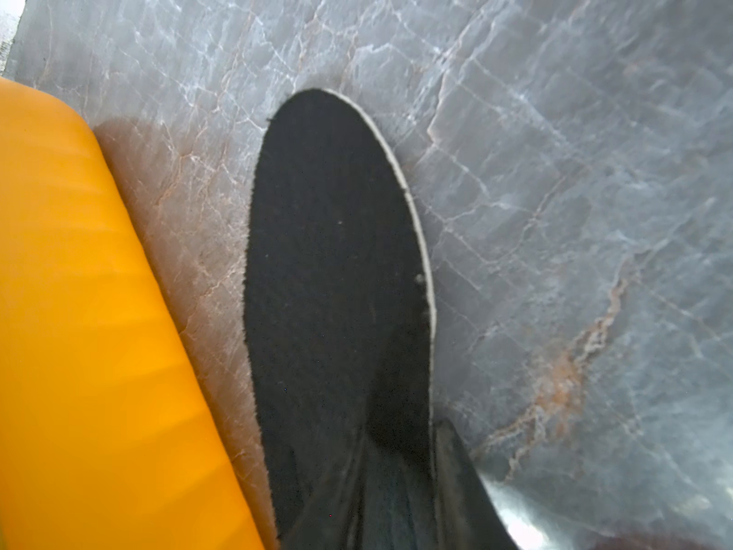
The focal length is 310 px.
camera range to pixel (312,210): 104 millimeters
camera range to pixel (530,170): 74 millimeters
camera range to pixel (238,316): 135 millimeters
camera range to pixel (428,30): 84 millimeters
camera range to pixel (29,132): 149 millimeters
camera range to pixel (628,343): 67 millimeters
